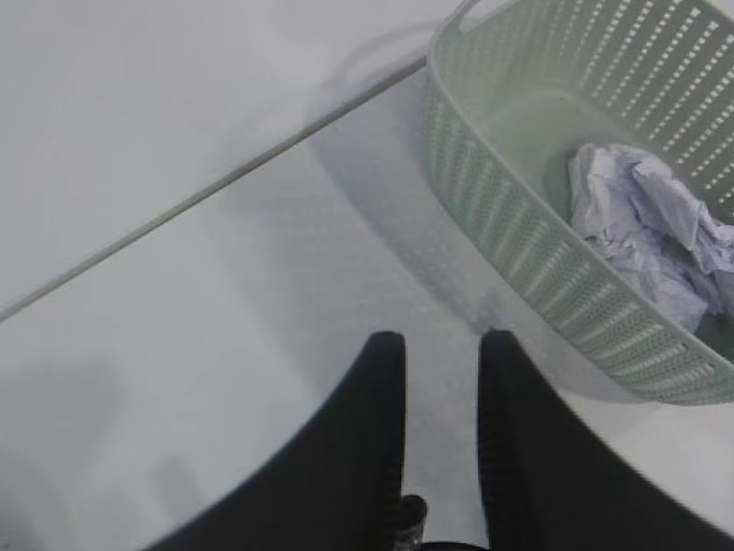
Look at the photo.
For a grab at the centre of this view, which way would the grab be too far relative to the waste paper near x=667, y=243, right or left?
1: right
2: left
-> 2
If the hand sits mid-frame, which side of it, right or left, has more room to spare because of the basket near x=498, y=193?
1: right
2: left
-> 2
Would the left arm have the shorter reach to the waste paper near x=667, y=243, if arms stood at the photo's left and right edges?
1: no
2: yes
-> 1
